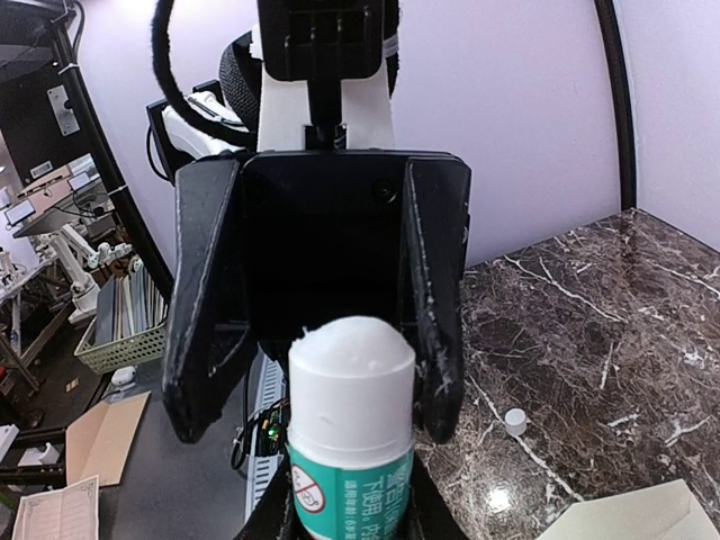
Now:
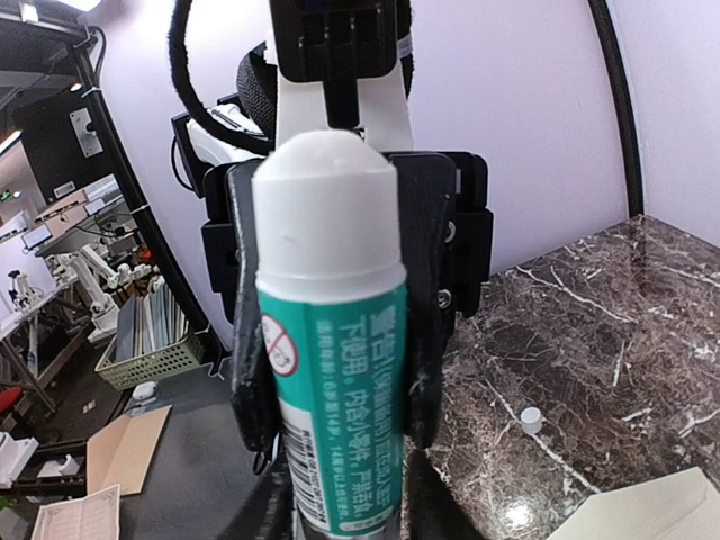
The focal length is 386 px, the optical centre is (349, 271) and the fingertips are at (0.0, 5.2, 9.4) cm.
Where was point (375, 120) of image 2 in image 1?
[357, 119]
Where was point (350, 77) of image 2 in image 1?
[334, 77]
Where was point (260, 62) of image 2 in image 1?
[244, 55]
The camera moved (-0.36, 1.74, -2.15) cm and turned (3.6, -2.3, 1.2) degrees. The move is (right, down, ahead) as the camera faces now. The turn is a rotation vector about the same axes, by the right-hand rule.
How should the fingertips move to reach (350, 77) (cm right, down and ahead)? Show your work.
Same point in image 1: (334, 77)
Lens distortion: too large to triangulate
Depth ≈ 10.3 cm
Right of the camera ≈ 0.0 cm
Down from the camera ≈ -5.7 cm
Offset = (right, down, depth) − fingertips = (0.0, -5.7, 10.3) − (0.0, 5.2, 9.4) = (0.0, -10.9, 0.9) cm
Would the fingertips close on that exact spot? no
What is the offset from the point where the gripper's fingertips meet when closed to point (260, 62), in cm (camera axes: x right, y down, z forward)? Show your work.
Same point in image 1: (244, 55)
Lens distortion: too large to triangulate
Depth ≈ 17.3 cm
Right of the camera ≈ -4.5 cm
Down from the camera ≈ -10.6 cm
Offset = (right, down, depth) − fingertips = (-4.5, -10.6, 17.3) − (0.0, 5.2, 9.4) = (-4.5, -15.8, 7.9) cm
Would the fingertips close on that exact spot? no
